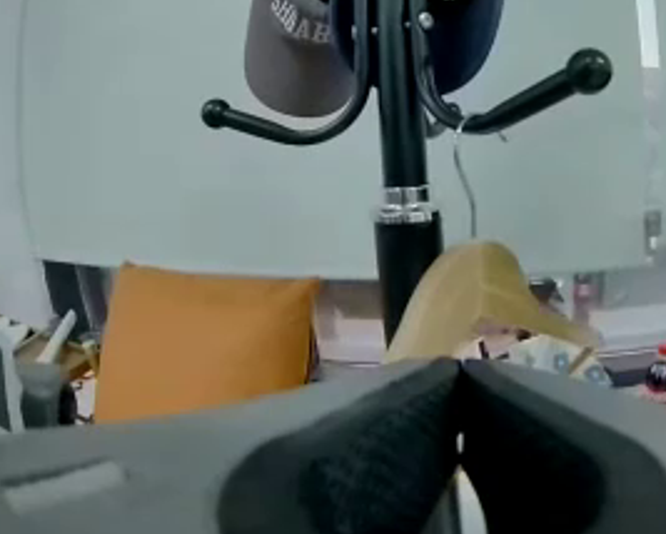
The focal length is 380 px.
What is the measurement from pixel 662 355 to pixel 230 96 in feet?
3.266

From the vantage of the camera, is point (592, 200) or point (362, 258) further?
point (362, 258)

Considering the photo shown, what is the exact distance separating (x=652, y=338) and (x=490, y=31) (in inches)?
38.96

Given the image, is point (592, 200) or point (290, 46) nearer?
point (290, 46)

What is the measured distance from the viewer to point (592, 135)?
0.535 meters

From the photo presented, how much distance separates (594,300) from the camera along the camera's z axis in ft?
2.736

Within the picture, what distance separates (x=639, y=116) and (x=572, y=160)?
0.532 feet

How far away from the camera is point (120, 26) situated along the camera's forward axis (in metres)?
0.835

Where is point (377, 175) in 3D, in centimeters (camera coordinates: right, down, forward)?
(7.9, -16.8, 69.4)

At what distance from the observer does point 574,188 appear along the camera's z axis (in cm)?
57.7

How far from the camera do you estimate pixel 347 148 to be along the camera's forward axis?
27.47 inches

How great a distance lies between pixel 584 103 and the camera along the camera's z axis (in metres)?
0.522

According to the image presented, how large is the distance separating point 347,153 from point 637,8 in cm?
63.4

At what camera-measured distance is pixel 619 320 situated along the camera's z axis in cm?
82.4

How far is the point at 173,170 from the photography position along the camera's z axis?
86.7cm

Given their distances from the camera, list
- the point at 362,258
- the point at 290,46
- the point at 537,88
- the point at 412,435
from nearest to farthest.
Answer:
the point at 412,435
the point at 537,88
the point at 290,46
the point at 362,258

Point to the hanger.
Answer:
(472, 293)

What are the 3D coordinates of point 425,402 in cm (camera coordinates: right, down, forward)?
(2.3, 3.7, 10.0)
